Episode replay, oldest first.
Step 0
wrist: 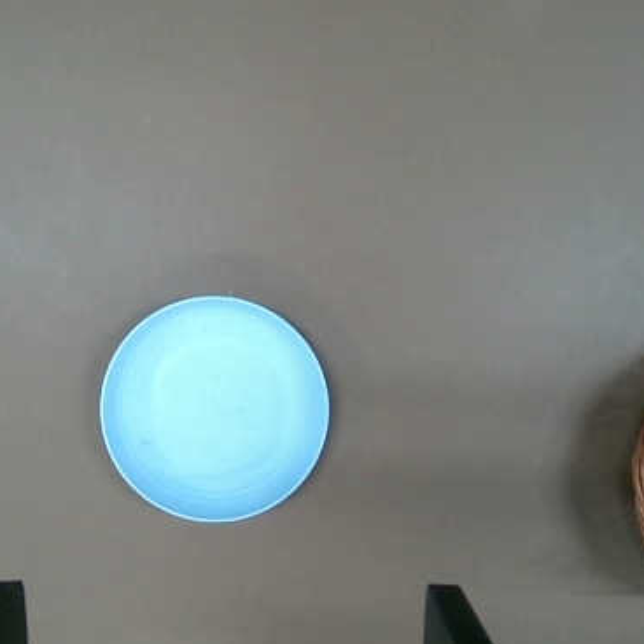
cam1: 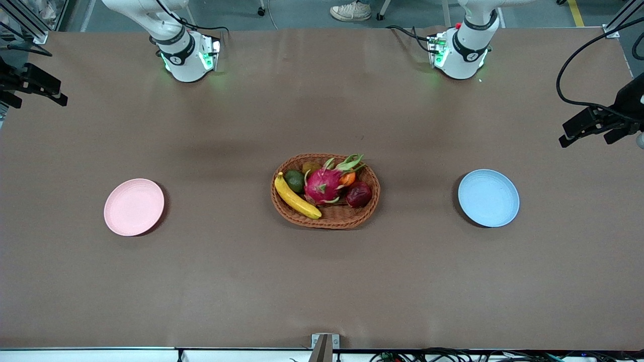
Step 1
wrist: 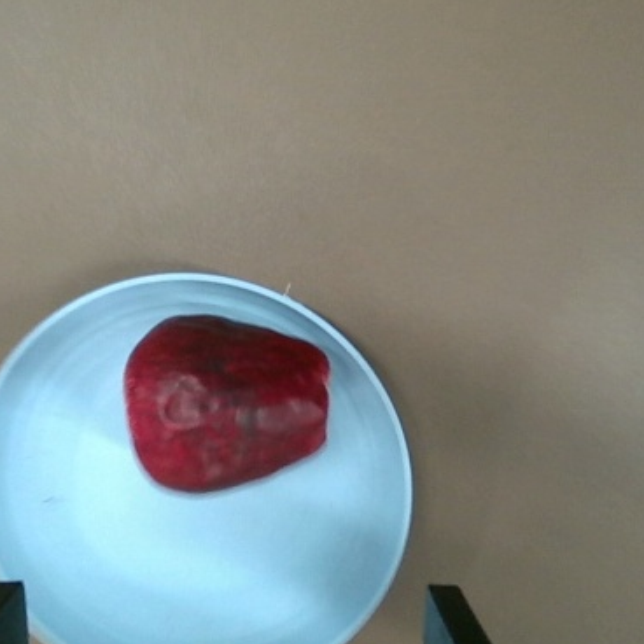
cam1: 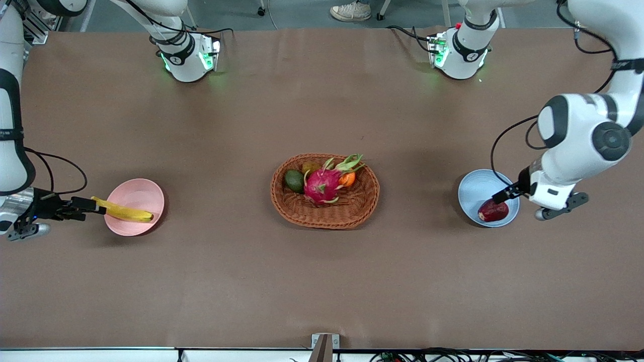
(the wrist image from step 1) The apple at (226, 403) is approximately 3 inches in width.
